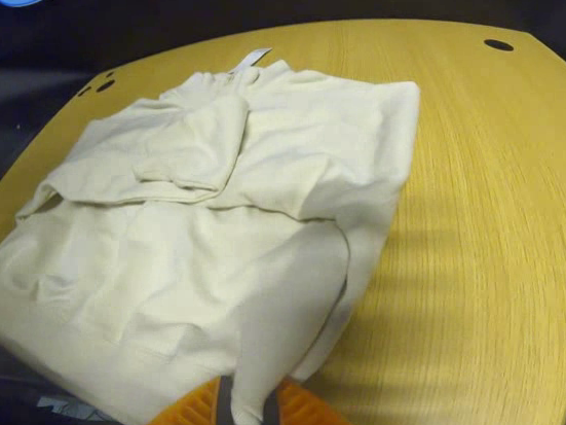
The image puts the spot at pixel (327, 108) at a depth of 13.8 inches.
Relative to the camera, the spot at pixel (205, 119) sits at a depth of 13.4 inches.
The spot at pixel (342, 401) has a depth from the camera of 6.8 inches.
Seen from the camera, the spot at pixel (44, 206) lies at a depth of 13.6 inches.
